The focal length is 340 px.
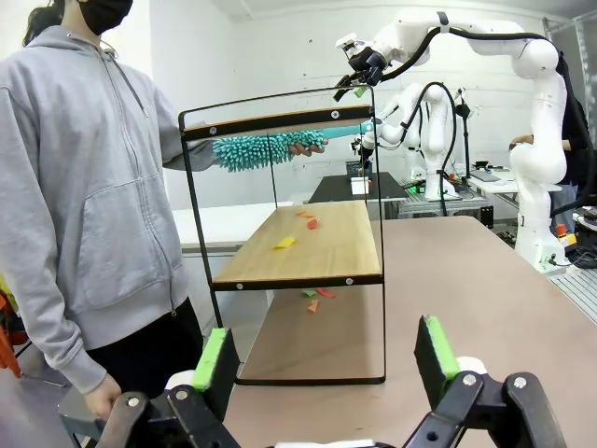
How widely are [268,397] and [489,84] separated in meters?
4.063

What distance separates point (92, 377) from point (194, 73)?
8.064 ft

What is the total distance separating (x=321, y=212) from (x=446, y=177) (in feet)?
6.278

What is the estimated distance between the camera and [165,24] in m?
1.850

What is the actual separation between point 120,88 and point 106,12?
0.523 ft

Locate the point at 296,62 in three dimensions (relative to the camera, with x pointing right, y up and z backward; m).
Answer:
(-0.031, 1.842, -3.418)

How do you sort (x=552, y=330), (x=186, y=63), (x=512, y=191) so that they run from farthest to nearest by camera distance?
(x=186, y=63) > (x=512, y=191) > (x=552, y=330)

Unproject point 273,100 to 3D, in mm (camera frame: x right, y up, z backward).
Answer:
(-26, 132, -330)

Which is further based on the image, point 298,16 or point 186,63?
point 298,16

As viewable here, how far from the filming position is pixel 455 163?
2664mm

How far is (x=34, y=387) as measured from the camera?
145.0 cm

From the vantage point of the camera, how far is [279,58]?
3417mm

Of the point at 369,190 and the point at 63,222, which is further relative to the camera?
the point at 369,190

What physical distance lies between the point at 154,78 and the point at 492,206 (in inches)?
89.17

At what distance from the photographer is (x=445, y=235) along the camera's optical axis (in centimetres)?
92.8

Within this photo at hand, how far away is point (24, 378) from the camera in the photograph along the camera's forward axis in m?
1.511

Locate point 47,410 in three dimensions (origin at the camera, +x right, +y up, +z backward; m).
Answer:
(-1.396, -1.002, -1.295)

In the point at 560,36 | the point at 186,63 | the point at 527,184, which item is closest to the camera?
the point at 527,184

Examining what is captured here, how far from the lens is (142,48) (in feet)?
5.552

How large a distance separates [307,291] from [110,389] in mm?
428

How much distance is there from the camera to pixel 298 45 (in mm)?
3360

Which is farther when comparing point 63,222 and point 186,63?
point 186,63

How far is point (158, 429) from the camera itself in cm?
8.6
